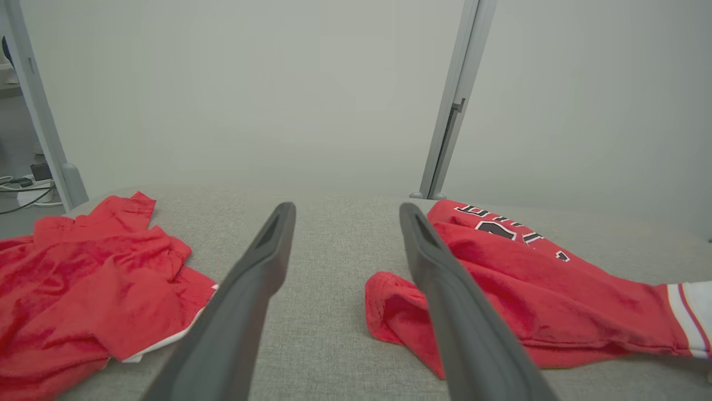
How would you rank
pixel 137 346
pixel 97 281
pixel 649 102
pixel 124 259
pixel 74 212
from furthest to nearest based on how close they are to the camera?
1. pixel 649 102
2. pixel 74 212
3. pixel 124 259
4. pixel 97 281
5. pixel 137 346

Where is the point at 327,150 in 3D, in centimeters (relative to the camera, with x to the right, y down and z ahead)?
(-7.0, -11.2, 71.4)

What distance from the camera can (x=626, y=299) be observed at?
0.799 ft

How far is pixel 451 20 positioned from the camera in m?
0.590

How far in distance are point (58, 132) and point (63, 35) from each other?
9.77 inches

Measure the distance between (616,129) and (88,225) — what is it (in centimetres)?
107.8

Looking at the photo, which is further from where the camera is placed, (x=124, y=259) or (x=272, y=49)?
(x=272, y=49)

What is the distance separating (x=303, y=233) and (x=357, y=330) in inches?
5.66

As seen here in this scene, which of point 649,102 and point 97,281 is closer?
point 97,281

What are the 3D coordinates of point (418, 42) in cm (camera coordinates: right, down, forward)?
(14.2, -33.8, 60.8)

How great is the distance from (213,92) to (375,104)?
1.256 ft

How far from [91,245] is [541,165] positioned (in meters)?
0.911

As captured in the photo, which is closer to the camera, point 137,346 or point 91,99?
point 137,346

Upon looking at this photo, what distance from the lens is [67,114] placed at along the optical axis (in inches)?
25.66

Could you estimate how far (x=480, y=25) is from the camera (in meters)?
0.597

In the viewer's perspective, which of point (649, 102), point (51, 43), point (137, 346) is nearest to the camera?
point (137, 346)

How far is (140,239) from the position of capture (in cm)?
26.6

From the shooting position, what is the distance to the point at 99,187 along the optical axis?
751 mm

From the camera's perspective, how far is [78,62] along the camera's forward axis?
1.965 ft

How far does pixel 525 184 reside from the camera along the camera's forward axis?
77.1cm

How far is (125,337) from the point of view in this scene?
17.4cm

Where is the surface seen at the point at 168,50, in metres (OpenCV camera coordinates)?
(-0.416, -0.320, 0.599)

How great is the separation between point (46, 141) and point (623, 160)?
155.9cm
